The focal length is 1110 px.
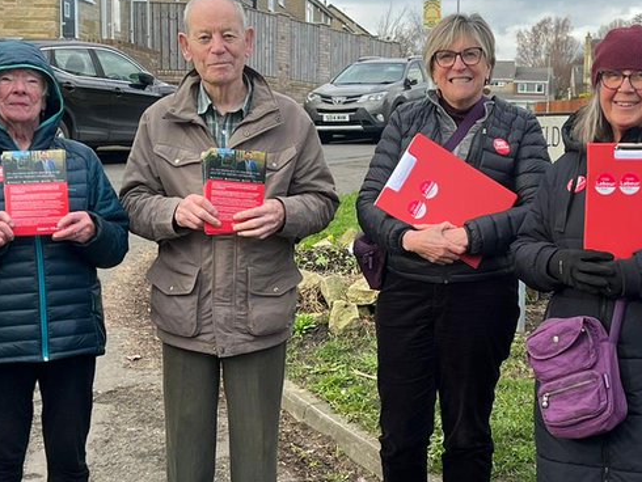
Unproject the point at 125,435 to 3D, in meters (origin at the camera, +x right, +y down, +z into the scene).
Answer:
(-1.13, 1.13, 6.51)

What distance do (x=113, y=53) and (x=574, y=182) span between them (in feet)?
50.5

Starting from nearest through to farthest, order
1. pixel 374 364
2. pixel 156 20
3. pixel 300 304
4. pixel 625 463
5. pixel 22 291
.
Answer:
1. pixel 625 463
2. pixel 22 291
3. pixel 374 364
4. pixel 300 304
5. pixel 156 20

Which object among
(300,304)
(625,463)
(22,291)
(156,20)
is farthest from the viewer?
(156,20)

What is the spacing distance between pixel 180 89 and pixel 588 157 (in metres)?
1.76

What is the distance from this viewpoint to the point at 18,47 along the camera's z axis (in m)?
4.27

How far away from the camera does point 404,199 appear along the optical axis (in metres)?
4.17

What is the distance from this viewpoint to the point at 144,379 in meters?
7.73

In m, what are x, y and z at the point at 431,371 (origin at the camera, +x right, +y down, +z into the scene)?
(0.43, 0.51, 4.28)

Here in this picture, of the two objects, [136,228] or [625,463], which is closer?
[625,463]

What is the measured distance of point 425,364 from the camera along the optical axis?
14.0 feet

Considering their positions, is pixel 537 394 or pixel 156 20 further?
pixel 156 20

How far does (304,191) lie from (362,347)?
3.31m

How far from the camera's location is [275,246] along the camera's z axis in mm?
4449

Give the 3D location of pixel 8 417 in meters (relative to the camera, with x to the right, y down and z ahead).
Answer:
(-1.17, 0.67, 4.28)

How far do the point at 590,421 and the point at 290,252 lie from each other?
148 centimetres

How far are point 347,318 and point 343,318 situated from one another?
1.3 inches

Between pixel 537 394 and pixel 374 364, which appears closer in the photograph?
pixel 537 394

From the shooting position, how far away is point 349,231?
10.6 metres

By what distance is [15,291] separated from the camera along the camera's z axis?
419cm

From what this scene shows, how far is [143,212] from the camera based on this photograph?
4.36 metres

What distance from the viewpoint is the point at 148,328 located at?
9243 millimetres

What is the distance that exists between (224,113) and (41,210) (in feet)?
2.69
